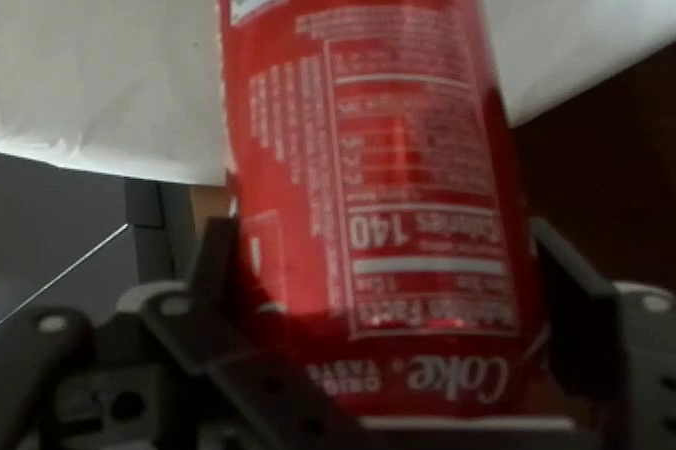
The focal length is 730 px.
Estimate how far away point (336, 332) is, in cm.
12.7
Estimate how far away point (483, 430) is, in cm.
9.4
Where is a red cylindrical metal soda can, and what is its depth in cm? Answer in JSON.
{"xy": [390, 289], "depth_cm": 12.7}
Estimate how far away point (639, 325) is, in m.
0.114
